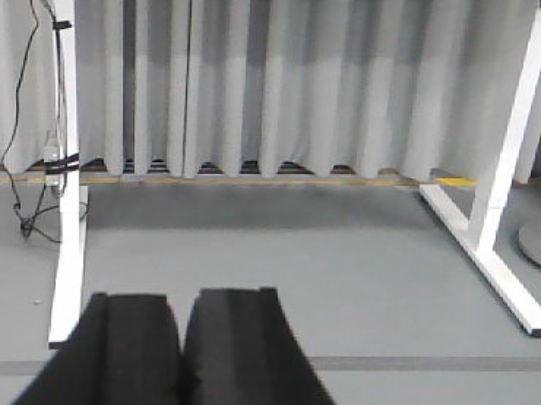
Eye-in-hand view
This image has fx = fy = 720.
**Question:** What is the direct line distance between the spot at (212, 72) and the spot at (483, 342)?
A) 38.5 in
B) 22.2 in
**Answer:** A

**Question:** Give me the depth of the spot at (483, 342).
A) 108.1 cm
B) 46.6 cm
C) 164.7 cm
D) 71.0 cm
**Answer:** C

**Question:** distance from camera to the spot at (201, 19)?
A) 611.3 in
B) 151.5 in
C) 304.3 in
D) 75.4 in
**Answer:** D

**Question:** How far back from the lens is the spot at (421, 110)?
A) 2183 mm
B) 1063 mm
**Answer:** A

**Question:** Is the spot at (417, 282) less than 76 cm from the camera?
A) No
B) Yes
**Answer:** A

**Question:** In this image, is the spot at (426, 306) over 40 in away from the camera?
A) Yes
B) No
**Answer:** A

